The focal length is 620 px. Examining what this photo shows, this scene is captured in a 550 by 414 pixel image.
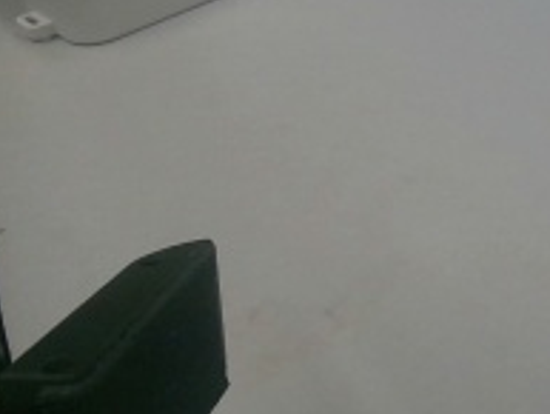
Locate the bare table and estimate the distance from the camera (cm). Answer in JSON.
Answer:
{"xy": [485, 244], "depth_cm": 20.3}

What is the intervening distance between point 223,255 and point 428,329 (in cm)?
7.4

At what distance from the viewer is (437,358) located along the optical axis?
174 mm

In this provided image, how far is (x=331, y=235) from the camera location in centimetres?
21.5

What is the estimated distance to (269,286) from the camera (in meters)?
0.203

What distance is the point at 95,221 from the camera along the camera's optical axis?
23.6cm

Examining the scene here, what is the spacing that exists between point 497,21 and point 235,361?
23.3 cm

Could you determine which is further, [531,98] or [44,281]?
[531,98]

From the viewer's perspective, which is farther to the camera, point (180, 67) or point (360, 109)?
point (180, 67)

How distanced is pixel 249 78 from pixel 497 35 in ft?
0.416

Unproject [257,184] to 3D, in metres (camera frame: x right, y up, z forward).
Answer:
(-0.005, 0.008, 0.241)

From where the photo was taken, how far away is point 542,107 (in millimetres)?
256

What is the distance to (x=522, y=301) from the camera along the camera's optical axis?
183 mm

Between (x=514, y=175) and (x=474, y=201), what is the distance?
0.023 metres

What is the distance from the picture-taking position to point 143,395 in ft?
0.240

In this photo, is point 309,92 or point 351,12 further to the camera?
point 351,12

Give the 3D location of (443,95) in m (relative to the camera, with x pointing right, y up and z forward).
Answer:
(0.075, 0.050, 0.271)

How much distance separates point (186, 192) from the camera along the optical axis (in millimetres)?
242
